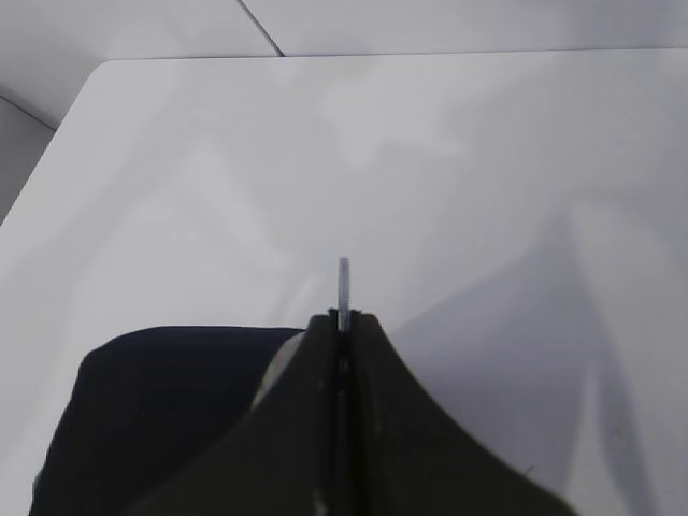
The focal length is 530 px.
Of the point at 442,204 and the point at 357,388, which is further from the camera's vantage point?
the point at 442,204

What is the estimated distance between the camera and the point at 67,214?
1.889ft

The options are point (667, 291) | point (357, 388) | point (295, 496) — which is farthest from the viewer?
point (667, 291)

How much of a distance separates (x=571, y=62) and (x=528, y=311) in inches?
7.20

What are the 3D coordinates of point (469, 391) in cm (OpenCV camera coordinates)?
(7.4, 9.2, 31.7)

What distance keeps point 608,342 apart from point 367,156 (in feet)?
0.729

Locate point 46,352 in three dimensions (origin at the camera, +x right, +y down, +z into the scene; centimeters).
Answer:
(-27.7, 10.5, 49.2)

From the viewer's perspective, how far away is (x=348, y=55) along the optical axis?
0.484m

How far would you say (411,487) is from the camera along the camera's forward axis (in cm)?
6.0

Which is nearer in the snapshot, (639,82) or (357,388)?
(357,388)

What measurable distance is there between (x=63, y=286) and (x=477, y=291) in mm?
406

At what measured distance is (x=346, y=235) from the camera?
404 millimetres

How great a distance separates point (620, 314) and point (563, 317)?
0.030 meters

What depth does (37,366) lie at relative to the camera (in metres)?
0.491

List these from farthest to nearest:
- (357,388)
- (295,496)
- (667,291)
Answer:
(667,291) > (357,388) > (295,496)

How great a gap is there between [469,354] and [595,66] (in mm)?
216

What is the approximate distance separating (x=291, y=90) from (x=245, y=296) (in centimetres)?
20.3

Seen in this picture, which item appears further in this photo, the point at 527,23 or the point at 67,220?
the point at 67,220

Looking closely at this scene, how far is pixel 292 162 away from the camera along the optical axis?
1.506 ft

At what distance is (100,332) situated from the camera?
1.546 ft

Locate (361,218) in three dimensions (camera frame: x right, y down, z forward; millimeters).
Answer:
(12, -15, 404)

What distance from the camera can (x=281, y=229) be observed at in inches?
17.14

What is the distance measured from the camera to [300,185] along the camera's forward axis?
0.445 m
